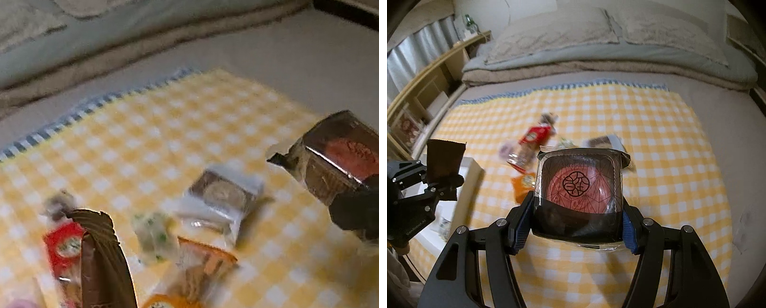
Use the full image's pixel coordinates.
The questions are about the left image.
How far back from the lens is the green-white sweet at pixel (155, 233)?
27.3 centimeters

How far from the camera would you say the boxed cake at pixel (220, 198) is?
30.6 centimeters

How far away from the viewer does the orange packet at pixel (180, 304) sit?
22.0 centimeters

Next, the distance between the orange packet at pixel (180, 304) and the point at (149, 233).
7.1 centimeters

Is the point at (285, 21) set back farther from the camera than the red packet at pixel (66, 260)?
yes

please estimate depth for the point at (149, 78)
57.6 centimeters

